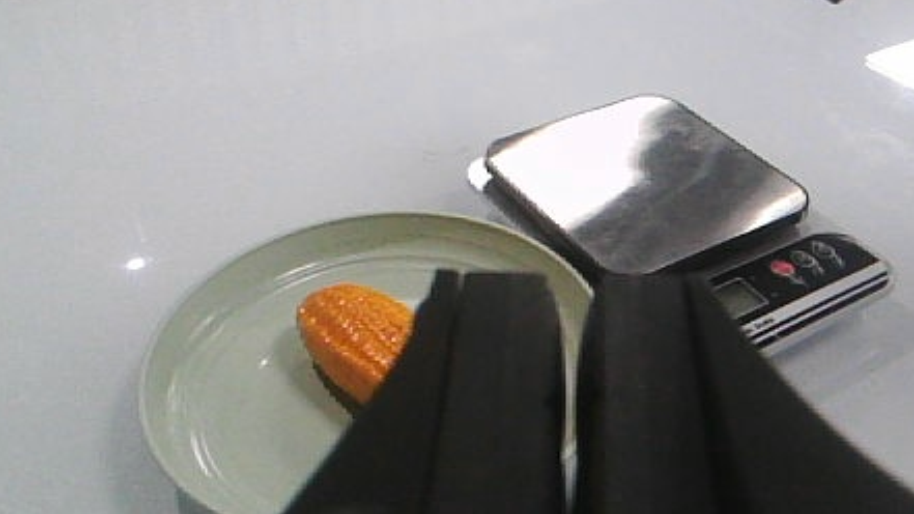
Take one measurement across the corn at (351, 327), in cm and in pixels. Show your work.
Physical size ≈ 4.0 cm
Endpoints: (322, 372), (376, 291)
Size in the image = √((376 − 322)² + (372 − 291)²) = 97 px
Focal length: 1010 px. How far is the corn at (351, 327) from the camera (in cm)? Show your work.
Depth = focal length × physical size / size in the image = 1010 × 4.0 / 97 = 41.6 cm
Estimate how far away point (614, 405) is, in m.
0.09
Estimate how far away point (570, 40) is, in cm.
78.0
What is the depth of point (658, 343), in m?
0.10
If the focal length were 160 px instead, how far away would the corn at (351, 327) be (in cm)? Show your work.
Depth = focal length × physical size / size in the image = 160 × 4.0 / 97 = 6.6 cm
